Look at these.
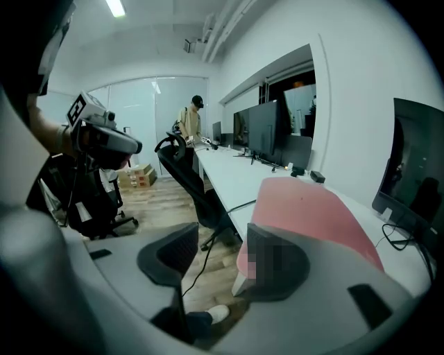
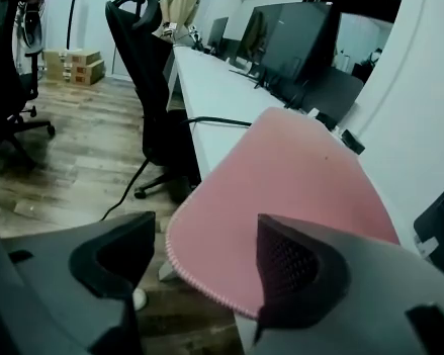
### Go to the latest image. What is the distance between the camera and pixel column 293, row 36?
About 454mm.

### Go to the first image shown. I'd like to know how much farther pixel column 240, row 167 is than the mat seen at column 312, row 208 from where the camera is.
It's 455mm deeper.

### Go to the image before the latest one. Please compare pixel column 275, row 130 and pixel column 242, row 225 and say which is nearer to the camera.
That's pixel column 242, row 225.

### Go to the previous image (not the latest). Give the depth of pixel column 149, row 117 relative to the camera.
Depth: 1845mm.

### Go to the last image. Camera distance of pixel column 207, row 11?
Pixel column 207, row 11 sits about 1319mm away.

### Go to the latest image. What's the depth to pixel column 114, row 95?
1346mm or so.

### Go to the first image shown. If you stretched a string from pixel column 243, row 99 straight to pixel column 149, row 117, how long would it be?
The distance is about 1955mm.

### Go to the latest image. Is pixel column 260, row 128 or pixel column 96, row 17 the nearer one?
Pixel column 260, row 128, I think.

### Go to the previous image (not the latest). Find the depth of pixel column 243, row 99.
1519mm.

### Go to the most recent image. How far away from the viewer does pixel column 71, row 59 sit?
It's about 911mm away.

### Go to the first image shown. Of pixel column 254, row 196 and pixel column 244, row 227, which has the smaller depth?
Pixel column 244, row 227 is closer to the camera.

